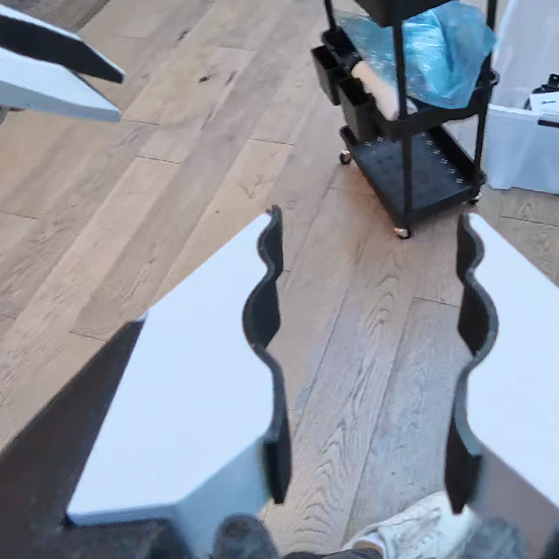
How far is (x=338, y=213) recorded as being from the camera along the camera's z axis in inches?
56.07

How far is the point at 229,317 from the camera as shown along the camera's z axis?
9.7 centimetres

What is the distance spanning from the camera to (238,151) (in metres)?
1.657

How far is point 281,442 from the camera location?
7.7 cm

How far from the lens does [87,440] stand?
78 millimetres
